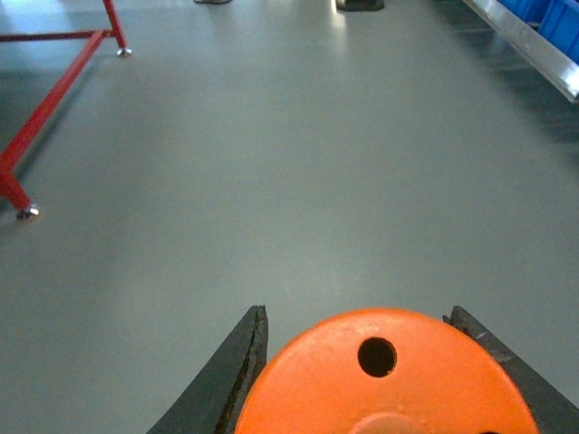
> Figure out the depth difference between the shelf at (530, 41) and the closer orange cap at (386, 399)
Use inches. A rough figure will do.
67 inches.
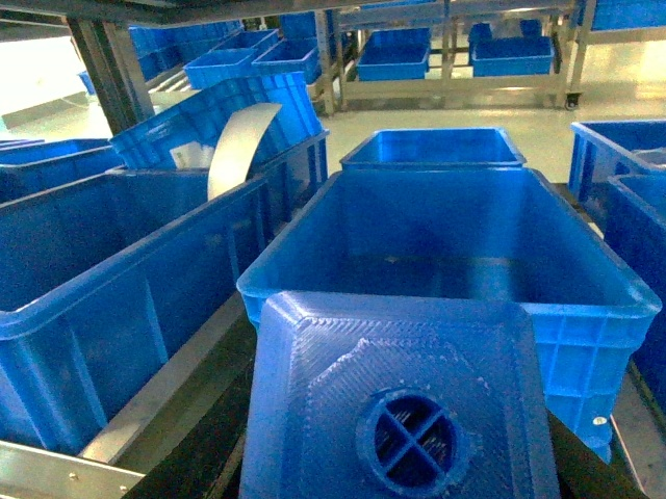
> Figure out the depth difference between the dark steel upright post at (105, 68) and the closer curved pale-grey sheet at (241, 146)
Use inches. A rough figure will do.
12 inches.
